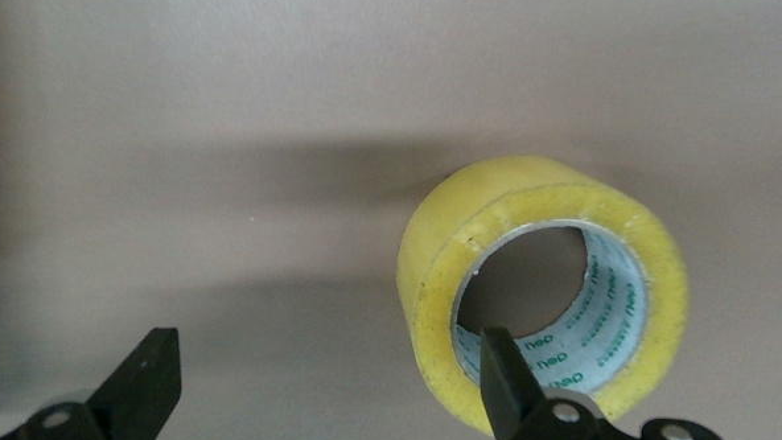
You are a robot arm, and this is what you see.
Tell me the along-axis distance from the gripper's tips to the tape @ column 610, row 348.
approximately 1.7 in
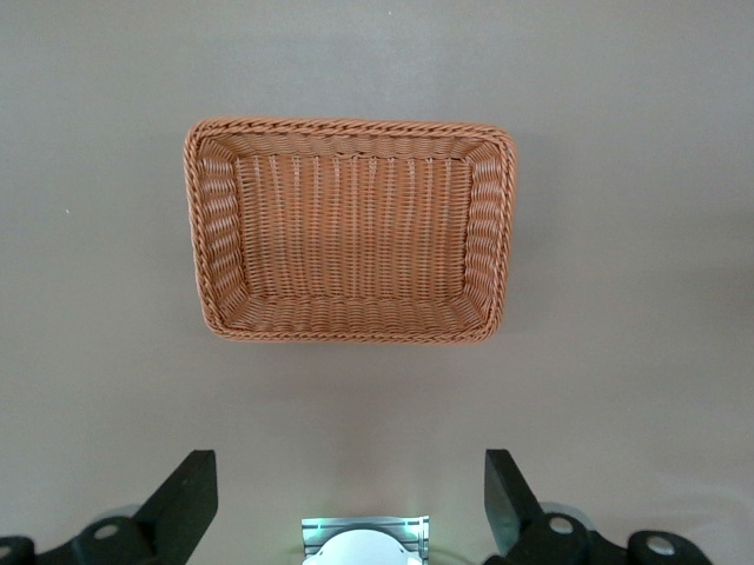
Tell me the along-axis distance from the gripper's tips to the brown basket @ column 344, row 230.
approximately 15.5 in
